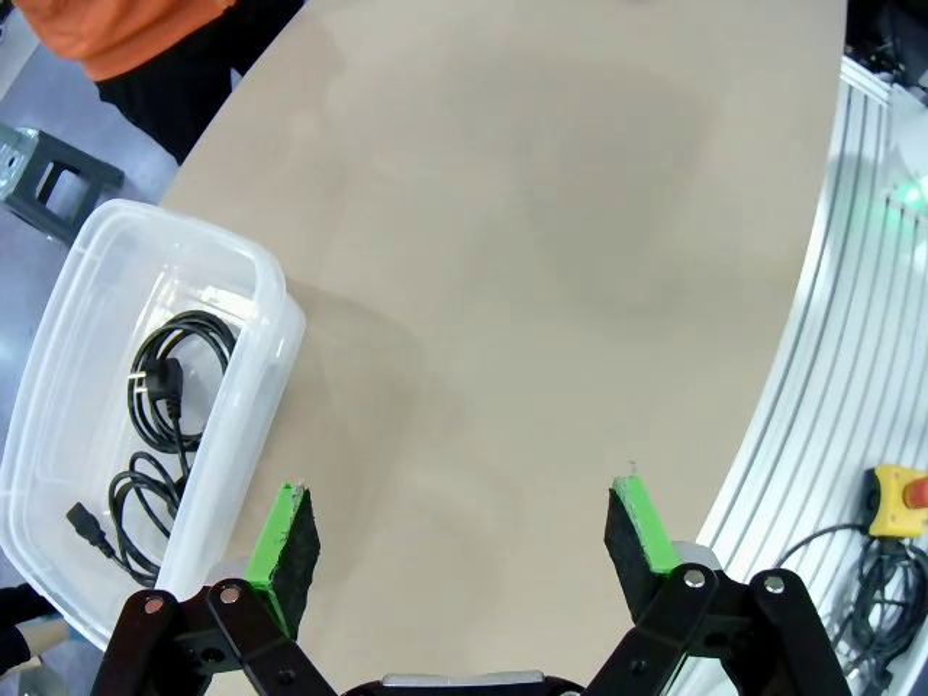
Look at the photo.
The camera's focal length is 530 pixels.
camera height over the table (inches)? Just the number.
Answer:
16.0
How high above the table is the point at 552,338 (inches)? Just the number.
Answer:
0.0
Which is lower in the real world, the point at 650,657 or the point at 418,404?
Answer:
point at 418,404
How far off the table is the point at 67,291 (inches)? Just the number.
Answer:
4.2
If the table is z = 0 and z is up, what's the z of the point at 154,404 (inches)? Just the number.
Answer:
1.4
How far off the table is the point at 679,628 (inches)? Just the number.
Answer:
12.4
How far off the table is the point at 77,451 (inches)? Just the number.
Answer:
1.6
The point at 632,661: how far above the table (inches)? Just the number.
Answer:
12.7
